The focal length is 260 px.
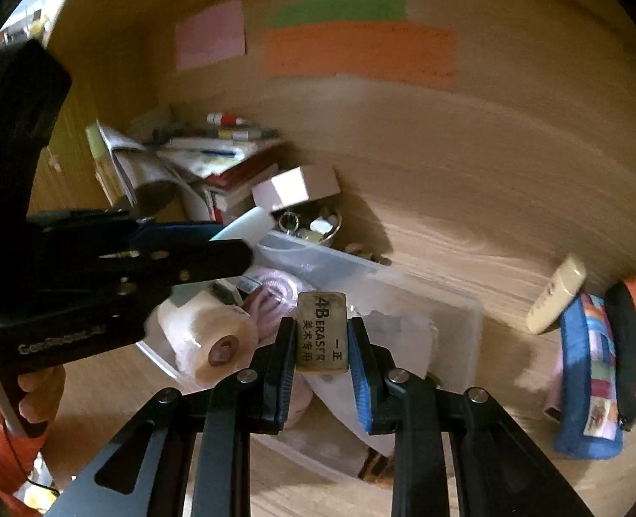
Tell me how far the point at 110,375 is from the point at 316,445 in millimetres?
233

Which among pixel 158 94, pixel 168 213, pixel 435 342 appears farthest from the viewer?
pixel 158 94

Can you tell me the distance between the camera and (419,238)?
0.295 metres

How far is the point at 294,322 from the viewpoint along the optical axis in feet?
0.382

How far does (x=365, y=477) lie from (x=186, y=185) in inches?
12.05

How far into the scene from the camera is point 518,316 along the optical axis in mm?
242

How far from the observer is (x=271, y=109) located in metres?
0.281

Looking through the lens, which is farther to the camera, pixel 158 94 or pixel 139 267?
pixel 158 94

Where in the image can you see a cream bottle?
[557,298]

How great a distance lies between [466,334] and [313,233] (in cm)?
17.6

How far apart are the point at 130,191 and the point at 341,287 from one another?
0.227 meters

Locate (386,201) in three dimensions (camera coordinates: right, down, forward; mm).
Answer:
(78, -65, 289)

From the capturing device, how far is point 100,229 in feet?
0.335

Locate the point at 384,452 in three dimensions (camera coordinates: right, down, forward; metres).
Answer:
(0.041, 0.119, 0.126)

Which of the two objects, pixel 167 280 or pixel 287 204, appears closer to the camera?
pixel 167 280

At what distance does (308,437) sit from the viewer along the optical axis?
17.6 cm

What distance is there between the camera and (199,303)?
0.172 m

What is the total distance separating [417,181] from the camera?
255mm
